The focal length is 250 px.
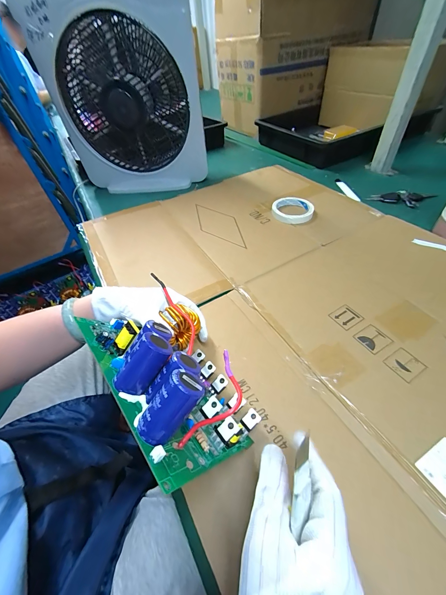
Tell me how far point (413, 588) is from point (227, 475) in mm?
166

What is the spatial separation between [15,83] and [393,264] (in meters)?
1.111

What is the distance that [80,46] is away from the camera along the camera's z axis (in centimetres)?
55.8

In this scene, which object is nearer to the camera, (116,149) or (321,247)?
(321,247)

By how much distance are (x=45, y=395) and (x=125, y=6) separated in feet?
2.576

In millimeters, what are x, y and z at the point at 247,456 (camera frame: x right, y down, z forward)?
(27, 171, 266)

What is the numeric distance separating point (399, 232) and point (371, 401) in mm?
384

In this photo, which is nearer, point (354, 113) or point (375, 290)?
point (375, 290)

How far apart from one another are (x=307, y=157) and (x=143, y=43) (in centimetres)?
52.4

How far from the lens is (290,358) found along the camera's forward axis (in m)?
0.343

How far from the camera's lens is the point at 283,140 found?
2.758 ft

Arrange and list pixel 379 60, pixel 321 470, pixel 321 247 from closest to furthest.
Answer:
1. pixel 321 470
2. pixel 321 247
3. pixel 379 60

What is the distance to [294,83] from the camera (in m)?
0.902

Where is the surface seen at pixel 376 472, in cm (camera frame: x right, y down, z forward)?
(15.6, 17.7, 25.1)

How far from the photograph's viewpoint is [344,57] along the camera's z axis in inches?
31.86

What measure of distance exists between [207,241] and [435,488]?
49.8cm

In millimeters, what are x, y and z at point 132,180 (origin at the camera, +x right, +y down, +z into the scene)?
(-274, -353, 748)

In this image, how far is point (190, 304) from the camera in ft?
1.146

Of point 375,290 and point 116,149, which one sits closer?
point 375,290

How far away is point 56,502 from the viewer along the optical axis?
0.303 metres

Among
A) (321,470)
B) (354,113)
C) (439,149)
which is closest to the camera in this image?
(321,470)

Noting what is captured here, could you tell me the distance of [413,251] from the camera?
1.550ft

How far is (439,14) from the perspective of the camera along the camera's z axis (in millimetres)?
497
